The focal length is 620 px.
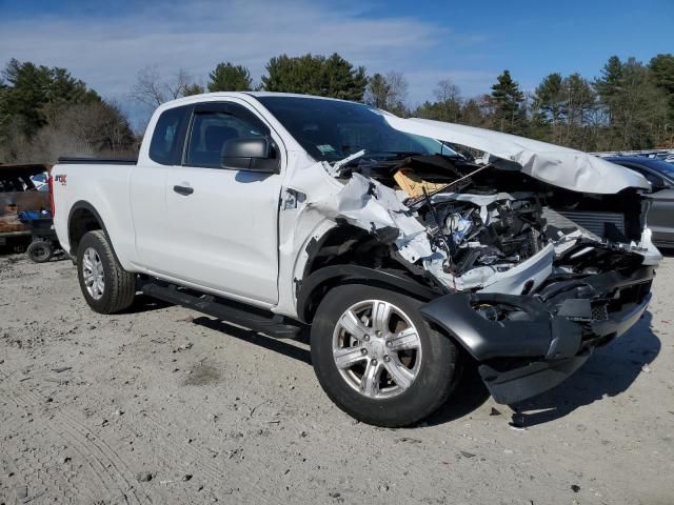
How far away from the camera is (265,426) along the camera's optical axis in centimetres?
371

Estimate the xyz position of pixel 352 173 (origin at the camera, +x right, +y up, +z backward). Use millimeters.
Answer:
(93, 485, -3779)

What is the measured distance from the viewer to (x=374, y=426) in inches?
143

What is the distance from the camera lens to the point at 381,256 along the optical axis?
3.63 meters

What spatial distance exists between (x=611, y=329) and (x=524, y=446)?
0.81 m

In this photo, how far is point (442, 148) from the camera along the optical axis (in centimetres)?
495

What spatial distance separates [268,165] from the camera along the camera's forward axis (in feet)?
13.3

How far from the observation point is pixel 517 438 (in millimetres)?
3527

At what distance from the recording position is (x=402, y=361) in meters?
3.55

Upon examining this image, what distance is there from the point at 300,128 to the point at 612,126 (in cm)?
4684

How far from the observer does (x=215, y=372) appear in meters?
4.62

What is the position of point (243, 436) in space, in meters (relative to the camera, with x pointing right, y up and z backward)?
(-0.54, -1.06, -3.59)

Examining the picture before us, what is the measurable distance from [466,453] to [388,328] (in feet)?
2.59

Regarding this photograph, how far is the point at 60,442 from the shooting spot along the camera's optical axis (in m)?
3.54

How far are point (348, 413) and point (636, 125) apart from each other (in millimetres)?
47262

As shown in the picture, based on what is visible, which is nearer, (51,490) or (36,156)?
(51,490)

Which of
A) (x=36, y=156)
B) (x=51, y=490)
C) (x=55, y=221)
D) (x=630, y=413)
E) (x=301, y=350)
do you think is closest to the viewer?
(x=51, y=490)

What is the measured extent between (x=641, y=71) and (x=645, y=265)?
51499 mm

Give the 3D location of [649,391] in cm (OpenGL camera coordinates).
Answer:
(210, -94, -418)

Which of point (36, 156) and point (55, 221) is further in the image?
point (36, 156)

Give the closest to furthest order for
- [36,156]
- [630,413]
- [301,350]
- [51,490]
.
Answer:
[51,490] → [630,413] → [301,350] → [36,156]

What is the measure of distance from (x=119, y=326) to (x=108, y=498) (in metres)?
3.11

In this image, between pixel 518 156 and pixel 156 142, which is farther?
pixel 156 142
